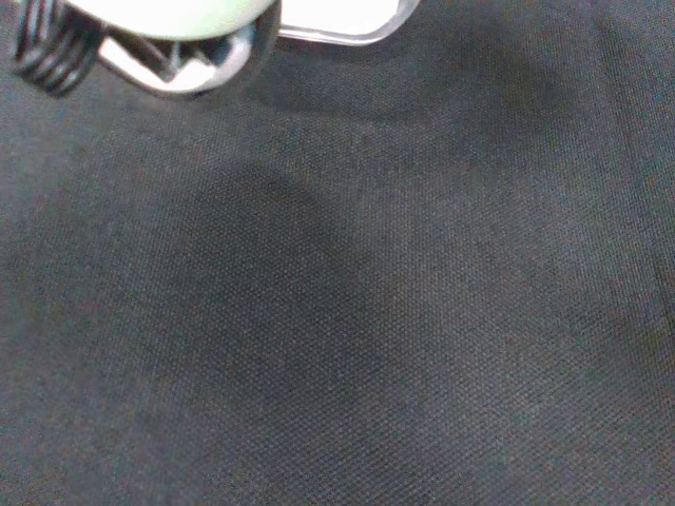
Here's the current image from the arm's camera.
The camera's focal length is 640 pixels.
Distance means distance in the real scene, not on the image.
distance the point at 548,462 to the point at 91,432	0.08 m.
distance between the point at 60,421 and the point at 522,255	0.09 m.
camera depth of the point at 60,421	0.11 m.
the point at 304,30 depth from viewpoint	0.16 m.
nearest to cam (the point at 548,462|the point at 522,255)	The point at 548,462.
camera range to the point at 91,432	0.11 m.
